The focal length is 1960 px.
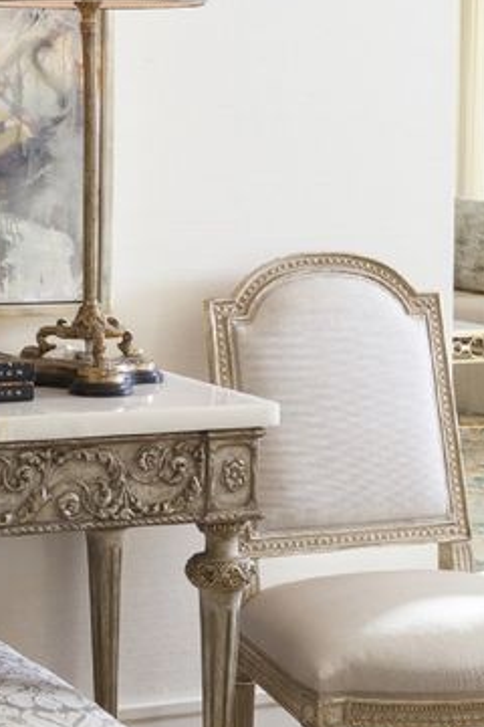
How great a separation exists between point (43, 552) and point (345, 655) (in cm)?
71

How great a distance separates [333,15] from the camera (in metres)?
3.65

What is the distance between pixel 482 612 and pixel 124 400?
2.30 ft

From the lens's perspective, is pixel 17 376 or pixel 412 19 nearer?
pixel 17 376

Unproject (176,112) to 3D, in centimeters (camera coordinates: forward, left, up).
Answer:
(353, 12, 46)

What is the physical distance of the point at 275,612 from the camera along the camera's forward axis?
10.5 ft

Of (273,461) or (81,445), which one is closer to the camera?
(81,445)

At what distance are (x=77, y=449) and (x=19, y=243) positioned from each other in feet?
2.29

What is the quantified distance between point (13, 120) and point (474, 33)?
7027 mm

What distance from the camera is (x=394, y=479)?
11.6ft

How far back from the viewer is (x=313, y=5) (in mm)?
3633

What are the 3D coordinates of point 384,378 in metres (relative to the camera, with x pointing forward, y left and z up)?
(3.55, -0.25, -0.03)

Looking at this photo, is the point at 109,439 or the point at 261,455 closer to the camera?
the point at 109,439

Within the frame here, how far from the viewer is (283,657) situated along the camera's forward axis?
10.2 feet

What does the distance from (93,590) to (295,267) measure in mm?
675

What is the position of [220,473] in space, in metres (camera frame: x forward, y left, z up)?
(2.89, 0.03, -0.16)

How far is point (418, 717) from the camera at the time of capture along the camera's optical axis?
10.0 ft

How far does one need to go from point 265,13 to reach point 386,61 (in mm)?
272

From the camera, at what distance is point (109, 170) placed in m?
3.44

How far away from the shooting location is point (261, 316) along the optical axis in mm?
3494

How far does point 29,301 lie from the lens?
11.2ft
